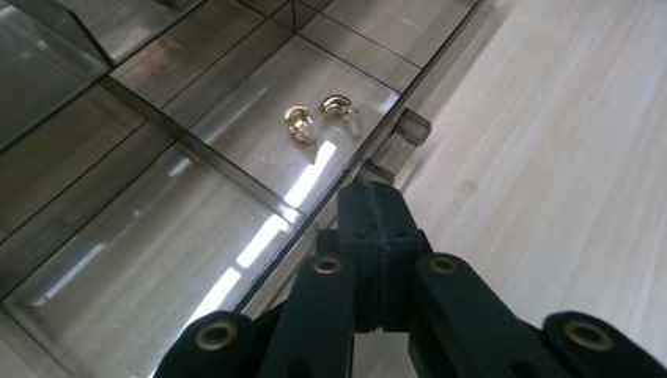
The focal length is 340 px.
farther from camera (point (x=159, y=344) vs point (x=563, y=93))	point (x=563, y=93)
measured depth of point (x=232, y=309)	10.8 centimeters
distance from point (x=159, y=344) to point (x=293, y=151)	7.8 centimeters
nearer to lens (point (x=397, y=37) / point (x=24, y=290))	point (x=24, y=290)
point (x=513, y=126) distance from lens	14.1 centimeters
